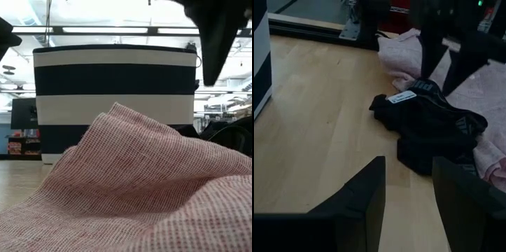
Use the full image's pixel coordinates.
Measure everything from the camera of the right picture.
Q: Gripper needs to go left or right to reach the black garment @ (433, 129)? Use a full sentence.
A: The side of the gripper that the black garment @ (433, 129) is on is the right.
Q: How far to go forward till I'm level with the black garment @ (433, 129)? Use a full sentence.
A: Along the gripper's pointing direction, the black garment @ (433, 129) lies ahead of the fingertips by 9.9 inches.
